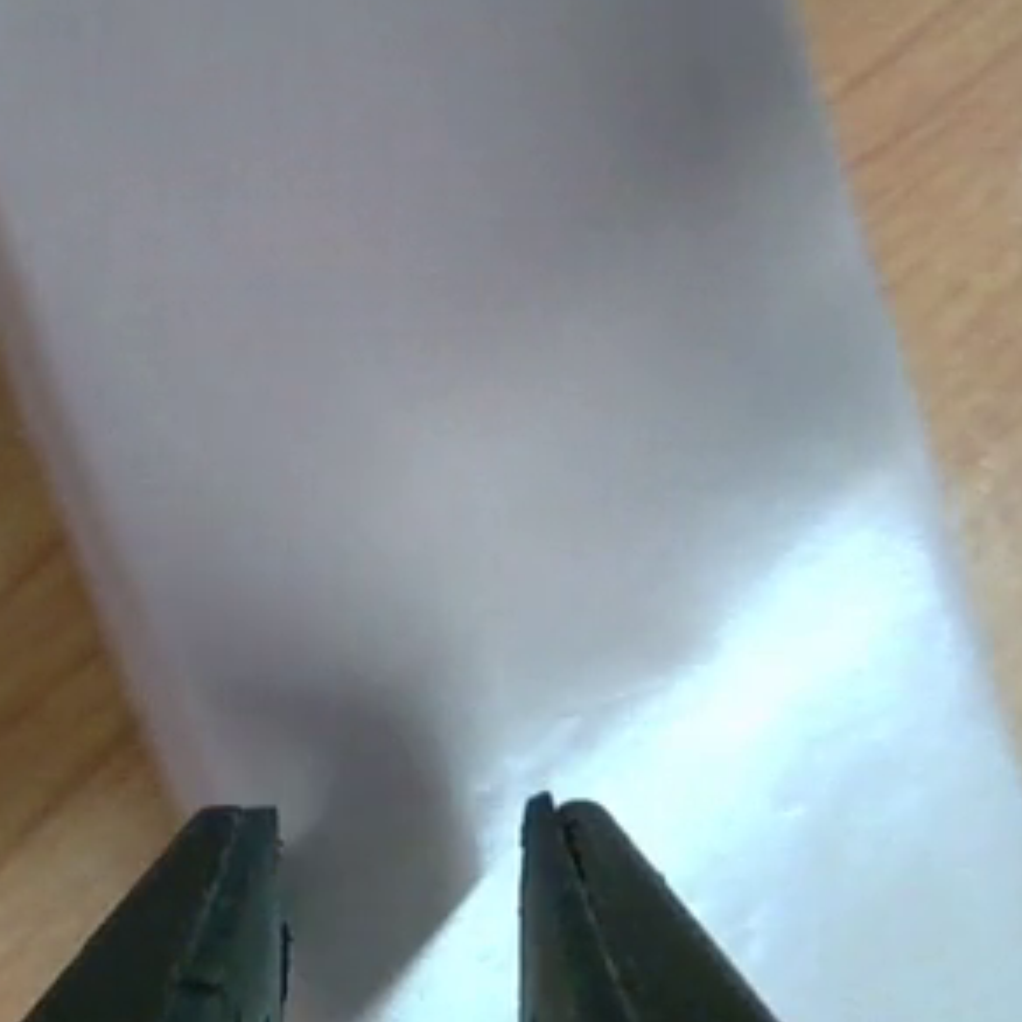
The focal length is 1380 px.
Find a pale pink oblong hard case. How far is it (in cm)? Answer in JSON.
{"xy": [386, 173], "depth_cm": 10.3}
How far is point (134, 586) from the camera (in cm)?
9.9
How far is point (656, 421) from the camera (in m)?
0.110
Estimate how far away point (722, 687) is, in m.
0.112
